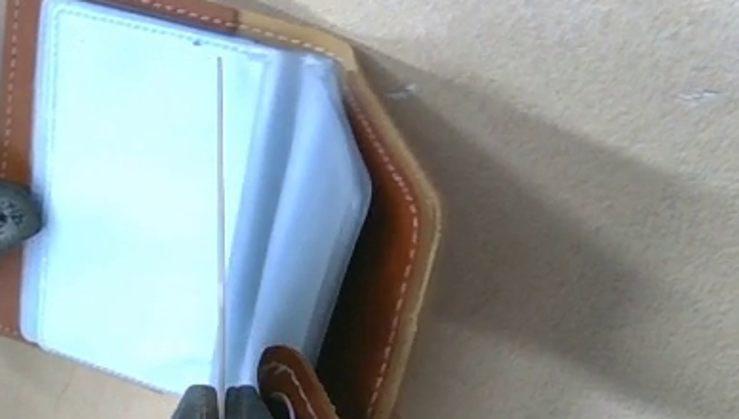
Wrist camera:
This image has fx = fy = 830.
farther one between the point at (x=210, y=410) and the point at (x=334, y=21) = The point at (x=334, y=21).
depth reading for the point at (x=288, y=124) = 167 mm.
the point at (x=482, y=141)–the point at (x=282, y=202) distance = 40 mm.
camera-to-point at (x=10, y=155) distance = 204 mm.
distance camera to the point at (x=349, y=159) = 161 mm.
